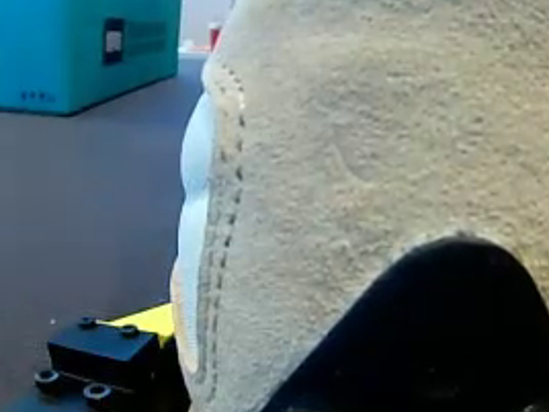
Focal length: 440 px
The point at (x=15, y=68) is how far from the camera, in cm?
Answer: 40.0 cm
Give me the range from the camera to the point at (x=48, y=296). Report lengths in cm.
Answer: 15.5 cm
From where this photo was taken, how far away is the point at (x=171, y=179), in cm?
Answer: 28.0 cm
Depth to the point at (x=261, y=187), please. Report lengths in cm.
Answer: 6.0 cm
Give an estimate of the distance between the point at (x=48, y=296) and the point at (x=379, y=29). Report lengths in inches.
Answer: 6.3 in
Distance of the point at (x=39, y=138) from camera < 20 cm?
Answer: No
